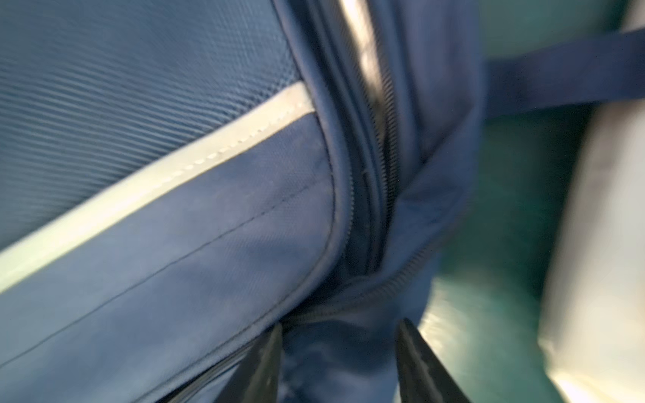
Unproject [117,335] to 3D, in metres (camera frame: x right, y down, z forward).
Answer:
(-0.071, 0.044, 0.091)

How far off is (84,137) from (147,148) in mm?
14

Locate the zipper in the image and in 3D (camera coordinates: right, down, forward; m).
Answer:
[374,169], at (0.021, -0.012, 0.103)

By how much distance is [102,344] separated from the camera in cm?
9.0

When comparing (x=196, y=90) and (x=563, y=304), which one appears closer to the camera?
(x=196, y=90)

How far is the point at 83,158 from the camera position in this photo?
0.071 m

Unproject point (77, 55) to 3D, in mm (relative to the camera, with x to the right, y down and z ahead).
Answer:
(-64, -35, 68)

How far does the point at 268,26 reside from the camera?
7.6cm

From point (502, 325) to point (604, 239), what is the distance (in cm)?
5.3

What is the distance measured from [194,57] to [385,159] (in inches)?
2.89

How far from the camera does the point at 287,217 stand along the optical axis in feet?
0.320

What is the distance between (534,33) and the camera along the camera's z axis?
0.104 m

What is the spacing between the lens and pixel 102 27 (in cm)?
6.9

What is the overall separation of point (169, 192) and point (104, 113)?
0.082 feet

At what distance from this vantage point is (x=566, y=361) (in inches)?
3.98

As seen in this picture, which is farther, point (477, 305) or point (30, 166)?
point (477, 305)

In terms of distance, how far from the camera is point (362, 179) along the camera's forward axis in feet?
0.345

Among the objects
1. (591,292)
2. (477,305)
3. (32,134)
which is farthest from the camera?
(477,305)
